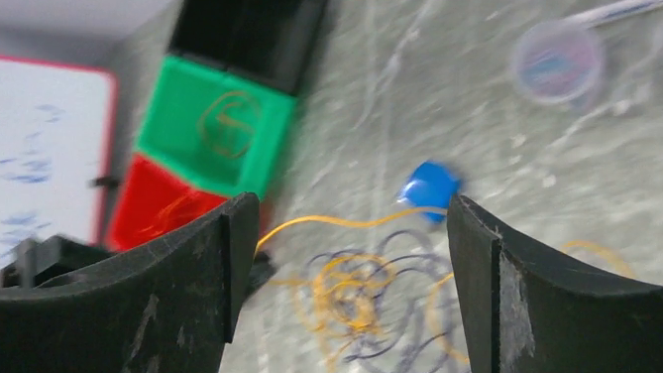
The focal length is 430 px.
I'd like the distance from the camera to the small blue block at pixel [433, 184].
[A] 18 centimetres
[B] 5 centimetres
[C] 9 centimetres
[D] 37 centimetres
D
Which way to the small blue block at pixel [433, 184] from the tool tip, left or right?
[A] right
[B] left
A
